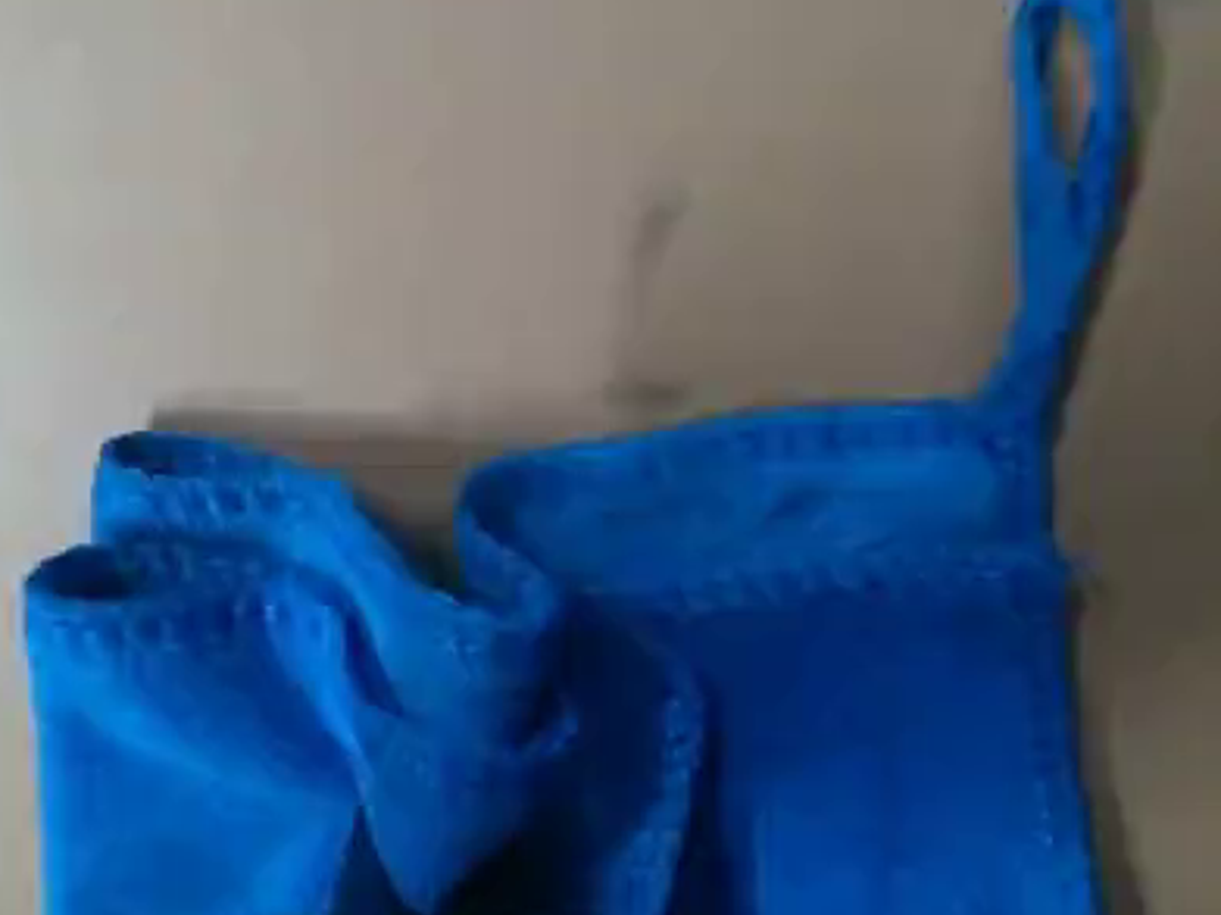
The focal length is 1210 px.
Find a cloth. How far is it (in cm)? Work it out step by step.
Location: (741, 666)
Edge pixels: (42, 566), (1066, 569)
Size in pixels = sqrt((1066 - 42)^2 + (569 - 566)^2) = 1024 px
True size ≈ 12.1 cm
Distance = focal length * true size / size in pixels = 1210 * 12.1 / 1024 = 14.3 cm
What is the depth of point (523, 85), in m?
0.131
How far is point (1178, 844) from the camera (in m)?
0.157
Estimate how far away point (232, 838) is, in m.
0.153
